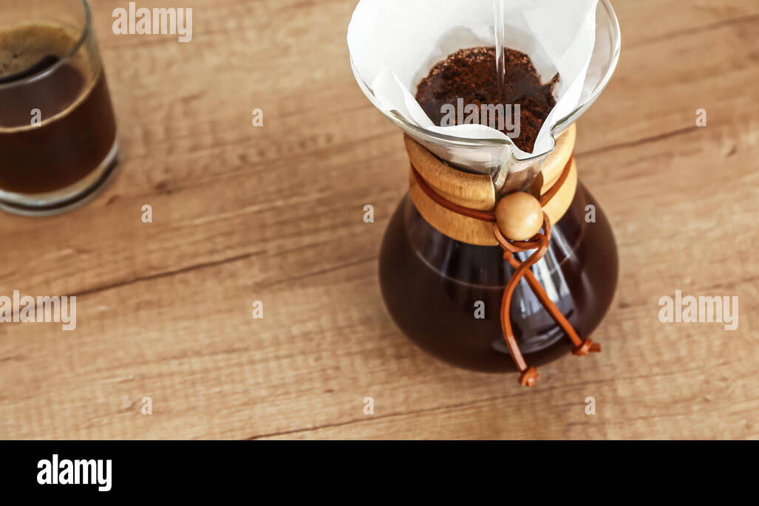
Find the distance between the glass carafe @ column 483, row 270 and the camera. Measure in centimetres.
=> 74.6 cm
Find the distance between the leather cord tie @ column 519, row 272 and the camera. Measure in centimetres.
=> 71.7 cm
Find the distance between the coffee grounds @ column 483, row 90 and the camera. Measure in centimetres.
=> 72.5 cm
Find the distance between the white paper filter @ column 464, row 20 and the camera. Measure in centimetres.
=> 74.1 cm
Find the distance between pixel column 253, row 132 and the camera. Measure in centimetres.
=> 90.1 cm
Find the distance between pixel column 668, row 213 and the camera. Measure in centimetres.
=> 86.4 cm
